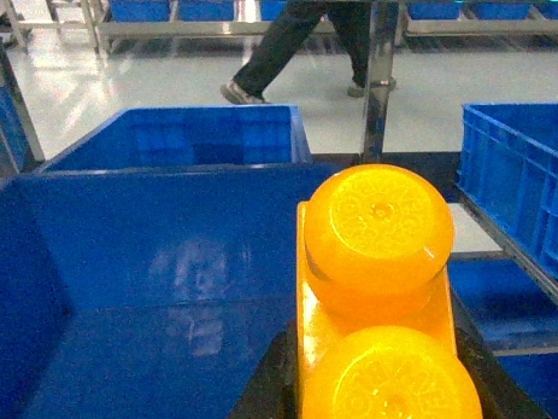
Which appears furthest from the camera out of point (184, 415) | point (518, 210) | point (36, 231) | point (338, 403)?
point (518, 210)

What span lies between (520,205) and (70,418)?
2.154 ft

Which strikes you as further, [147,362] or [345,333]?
[147,362]

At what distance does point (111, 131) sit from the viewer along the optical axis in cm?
84.3

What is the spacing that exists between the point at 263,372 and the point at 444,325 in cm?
3.0

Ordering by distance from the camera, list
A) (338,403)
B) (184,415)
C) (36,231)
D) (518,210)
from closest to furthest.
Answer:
1. (338,403)
2. (184,415)
3. (36,231)
4. (518,210)

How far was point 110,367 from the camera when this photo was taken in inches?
19.62

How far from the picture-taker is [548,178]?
62.7 cm

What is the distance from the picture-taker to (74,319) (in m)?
0.57

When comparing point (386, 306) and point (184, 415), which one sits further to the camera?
point (184, 415)

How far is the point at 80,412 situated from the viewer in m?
0.45

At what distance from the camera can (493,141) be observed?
81.7 centimetres

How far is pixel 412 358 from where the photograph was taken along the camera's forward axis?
65 millimetres

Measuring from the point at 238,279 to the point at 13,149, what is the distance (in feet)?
1.92

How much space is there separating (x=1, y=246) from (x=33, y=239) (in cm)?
5.3

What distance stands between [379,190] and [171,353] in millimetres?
481

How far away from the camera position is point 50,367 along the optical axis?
503 mm

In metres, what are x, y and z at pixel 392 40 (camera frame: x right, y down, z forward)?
(0.197, -0.293, 0.850)

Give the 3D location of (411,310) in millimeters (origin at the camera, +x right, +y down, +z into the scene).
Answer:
(21, 16, 75)

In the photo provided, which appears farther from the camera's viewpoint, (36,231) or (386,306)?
(36,231)

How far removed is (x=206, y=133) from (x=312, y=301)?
35.88 inches

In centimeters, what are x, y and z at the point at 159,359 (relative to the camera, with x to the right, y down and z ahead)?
(-12.2, 15.5, 50.5)

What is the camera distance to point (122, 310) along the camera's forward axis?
1.890 feet
